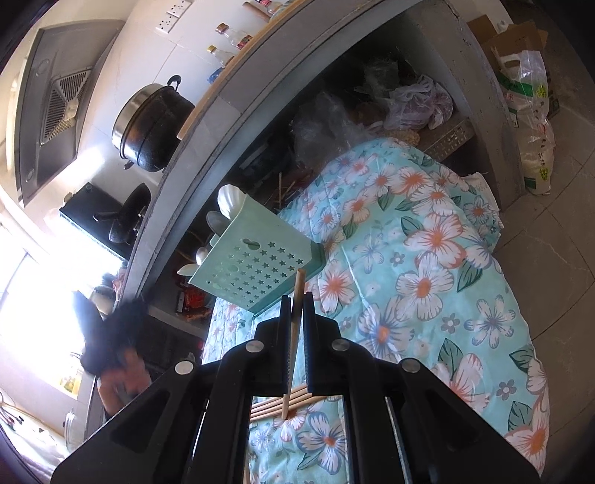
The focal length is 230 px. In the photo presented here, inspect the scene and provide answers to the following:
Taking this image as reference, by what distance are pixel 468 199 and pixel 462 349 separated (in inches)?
14.26

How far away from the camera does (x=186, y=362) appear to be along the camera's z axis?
2.66 inches

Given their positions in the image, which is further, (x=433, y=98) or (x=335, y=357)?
(x=433, y=98)

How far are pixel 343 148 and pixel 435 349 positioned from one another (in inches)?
19.19

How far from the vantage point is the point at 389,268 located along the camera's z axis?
0.785 feet

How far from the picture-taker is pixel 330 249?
324mm

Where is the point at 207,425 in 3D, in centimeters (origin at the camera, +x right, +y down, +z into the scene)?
(-2.3, 4.8, 4.4)

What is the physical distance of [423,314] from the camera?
7.13 inches

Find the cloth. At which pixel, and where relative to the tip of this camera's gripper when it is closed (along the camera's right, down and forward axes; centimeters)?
(428,268), offset (13.2, -1.4, 7.2)

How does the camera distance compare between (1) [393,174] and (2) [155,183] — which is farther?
(2) [155,183]

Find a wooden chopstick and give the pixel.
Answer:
(294, 335)

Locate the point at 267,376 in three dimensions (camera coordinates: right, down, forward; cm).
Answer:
(-1.0, 4.6, 7.0)

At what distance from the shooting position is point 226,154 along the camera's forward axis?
0.428 metres

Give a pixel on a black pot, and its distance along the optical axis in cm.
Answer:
(153, 127), 49.2 cm

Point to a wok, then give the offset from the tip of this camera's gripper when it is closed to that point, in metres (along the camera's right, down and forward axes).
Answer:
(126, 220), offset (-0.664, -0.138, 0.593)

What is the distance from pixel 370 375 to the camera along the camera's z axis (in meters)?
0.063

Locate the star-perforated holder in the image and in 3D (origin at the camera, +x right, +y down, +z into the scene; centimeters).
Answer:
(257, 264), at (-5.5, 2.7, 32.7)

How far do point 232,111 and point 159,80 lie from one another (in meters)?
0.767

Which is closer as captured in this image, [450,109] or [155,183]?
[450,109]

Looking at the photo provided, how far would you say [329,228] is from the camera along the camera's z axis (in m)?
0.357

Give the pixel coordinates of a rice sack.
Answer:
(528, 123)

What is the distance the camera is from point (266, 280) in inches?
13.74

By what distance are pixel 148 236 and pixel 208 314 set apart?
56.6cm
